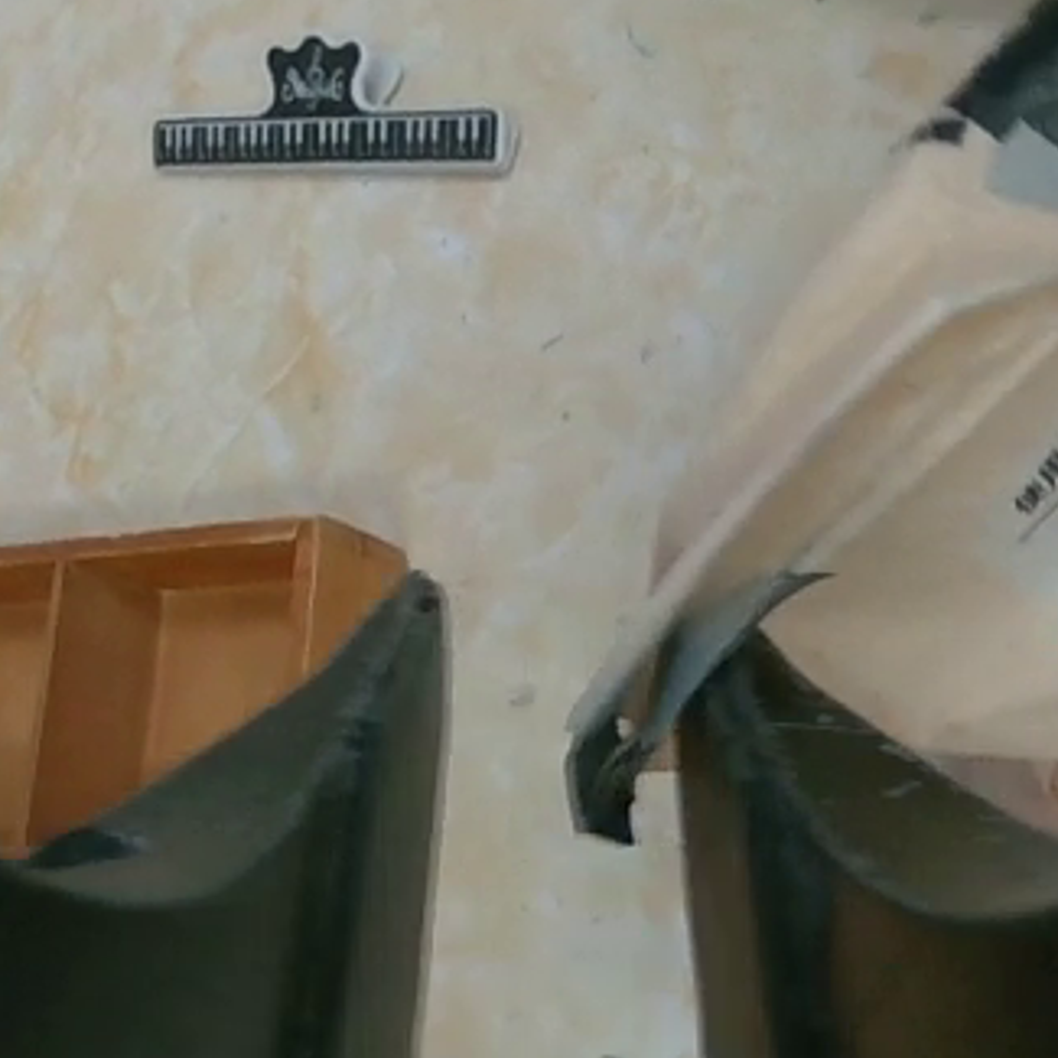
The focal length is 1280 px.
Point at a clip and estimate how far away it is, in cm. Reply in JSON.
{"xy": [336, 135], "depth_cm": 42.8}
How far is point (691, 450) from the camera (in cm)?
35.3
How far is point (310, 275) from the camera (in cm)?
42.8
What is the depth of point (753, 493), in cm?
12.3
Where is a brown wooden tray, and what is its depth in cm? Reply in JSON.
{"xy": [50, 639], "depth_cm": 36.1}
